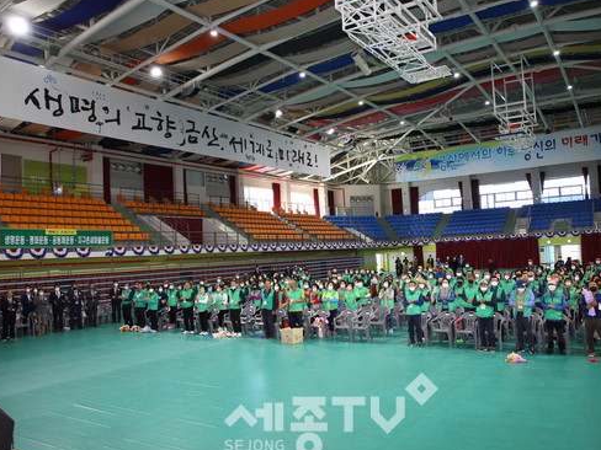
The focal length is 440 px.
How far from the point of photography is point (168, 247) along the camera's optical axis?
61.9ft

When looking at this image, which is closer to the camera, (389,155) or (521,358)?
(521,358)

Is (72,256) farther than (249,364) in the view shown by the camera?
Yes

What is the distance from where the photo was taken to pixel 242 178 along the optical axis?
98.3 ft

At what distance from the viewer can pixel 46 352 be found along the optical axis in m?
11.2

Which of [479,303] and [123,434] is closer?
[123,434]

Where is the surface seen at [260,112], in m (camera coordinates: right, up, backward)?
(-1.94, 5.49, -21.53)

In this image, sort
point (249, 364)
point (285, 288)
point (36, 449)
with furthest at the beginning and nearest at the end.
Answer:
point (285, 288) → point (249, 364) → point (36, 449)

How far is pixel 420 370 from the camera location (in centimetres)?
751

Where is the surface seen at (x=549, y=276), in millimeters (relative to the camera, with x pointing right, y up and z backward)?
(6463, -1324, -11177)

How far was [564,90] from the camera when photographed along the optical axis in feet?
73.6

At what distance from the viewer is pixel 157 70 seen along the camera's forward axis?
53.9ft

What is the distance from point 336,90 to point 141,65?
28.3 feet

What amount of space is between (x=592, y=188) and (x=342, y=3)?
93.5 ft

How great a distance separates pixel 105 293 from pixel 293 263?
38.2 ft

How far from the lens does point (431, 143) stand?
32386mm

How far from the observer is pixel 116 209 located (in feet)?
69.2

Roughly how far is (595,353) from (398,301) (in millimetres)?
5137

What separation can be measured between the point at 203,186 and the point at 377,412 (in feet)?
77.7

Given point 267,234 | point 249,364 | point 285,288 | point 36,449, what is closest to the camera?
point 36,449

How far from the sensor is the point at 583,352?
8.24m

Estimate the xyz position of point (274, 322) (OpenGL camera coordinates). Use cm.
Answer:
(-71, -264, -1182)

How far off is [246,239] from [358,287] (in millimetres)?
12555
